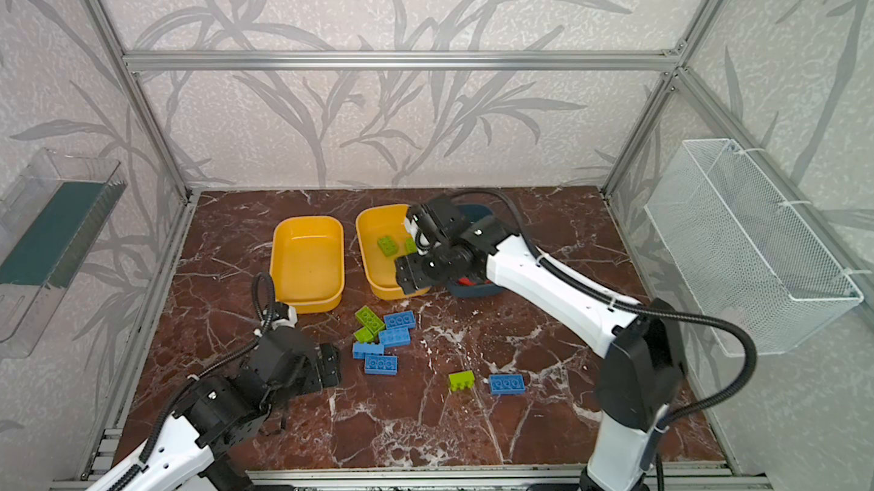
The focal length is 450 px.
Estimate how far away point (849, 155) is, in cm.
64.8
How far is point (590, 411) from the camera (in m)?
0.859
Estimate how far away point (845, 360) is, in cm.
65.1
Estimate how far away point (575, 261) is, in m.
1.086
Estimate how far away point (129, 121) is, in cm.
102.6
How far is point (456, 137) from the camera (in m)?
1.155
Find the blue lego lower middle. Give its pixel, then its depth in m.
(374, 364), 0.901 m
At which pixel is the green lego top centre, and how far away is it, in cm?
(371, 323), 95.3 cm
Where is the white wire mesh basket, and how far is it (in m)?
(777, 291), 0.613 m
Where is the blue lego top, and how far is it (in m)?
(395, 320), 0.955 m
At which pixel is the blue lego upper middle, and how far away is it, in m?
(392, 335), 0.939 m
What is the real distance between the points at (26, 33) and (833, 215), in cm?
129.5
